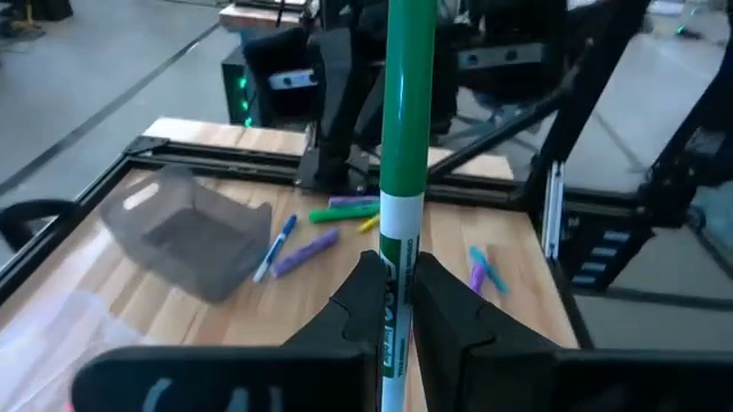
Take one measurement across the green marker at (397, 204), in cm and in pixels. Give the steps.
Physical span ≈ 1.1 cm
Opposite edges: (380, 204), (422, 206)
Span in the image = √((422 - 380)² + (206 - 204)²) = 42 px
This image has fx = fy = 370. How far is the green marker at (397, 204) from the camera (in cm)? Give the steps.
Distance from the camera = focal length × physical span / span in the image = 370 × 1.1 / 42 = 9.7 cm
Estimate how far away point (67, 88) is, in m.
2.728
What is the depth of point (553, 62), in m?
0.198
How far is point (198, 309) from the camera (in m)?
0.470
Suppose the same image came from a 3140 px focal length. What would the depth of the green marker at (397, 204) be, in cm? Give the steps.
Distance from the camera = focal length × physical span / span in the image = 3140 × 1.1 / 42 = 82.2 cm
